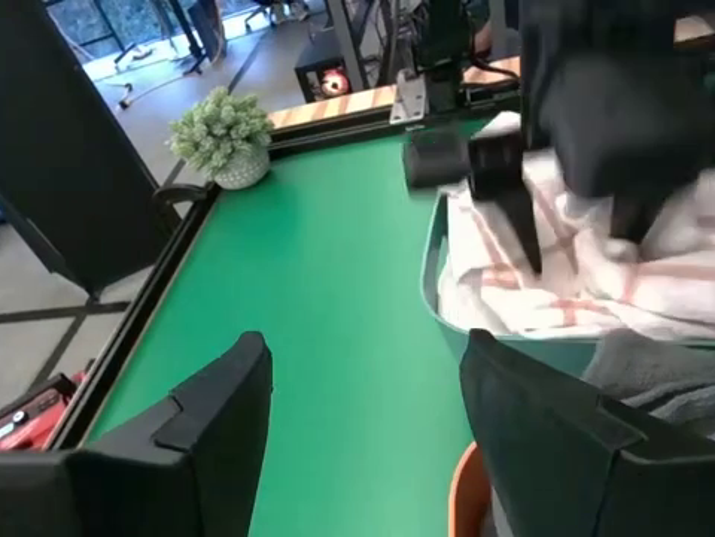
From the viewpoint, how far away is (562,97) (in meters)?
0.22

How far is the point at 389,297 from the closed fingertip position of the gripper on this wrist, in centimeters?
39.6

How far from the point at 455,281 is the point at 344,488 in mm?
185

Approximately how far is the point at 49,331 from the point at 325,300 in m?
2.17

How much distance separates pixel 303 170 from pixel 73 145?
56.23 inches

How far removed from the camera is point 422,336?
0.46 m

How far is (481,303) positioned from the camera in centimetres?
30.2

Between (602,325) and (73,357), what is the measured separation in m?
2.20

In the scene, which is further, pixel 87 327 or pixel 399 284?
pixel 87 327

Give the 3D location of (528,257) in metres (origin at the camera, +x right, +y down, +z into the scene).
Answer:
(0.100, -0.007, 0.295)

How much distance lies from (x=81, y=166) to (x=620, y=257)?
1998 mm

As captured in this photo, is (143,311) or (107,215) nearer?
(143,311)

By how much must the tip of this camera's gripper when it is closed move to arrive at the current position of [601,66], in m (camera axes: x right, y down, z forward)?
(0.102, -0.106, 0.104)

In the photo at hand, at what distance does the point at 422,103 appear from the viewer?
738mm

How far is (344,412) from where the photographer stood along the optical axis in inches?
16.49

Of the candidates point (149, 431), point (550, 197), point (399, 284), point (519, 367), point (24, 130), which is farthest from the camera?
point (24, 130)

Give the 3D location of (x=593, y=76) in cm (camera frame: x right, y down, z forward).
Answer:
(10.0, -8.1, 21.2)

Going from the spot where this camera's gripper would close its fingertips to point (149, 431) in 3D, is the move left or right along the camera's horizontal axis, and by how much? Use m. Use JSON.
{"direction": "left", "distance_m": 0.029}

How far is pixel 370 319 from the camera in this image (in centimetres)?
48.9

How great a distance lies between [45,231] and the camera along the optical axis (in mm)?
1921

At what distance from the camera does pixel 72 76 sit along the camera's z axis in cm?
158.8

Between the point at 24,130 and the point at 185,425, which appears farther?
the point at 24,130

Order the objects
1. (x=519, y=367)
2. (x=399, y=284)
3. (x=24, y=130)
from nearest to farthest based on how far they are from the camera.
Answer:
(x=519, y=367), (x=399, y=284), (x=24, y=130)

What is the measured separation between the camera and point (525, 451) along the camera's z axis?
0.260 ft

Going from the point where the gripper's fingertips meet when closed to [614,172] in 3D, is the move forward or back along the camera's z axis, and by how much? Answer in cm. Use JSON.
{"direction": "forward", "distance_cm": 8.8}

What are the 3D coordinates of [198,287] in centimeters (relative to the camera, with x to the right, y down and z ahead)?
(-20.5, 2.4, 60.6)

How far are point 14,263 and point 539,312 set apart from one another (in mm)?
3300
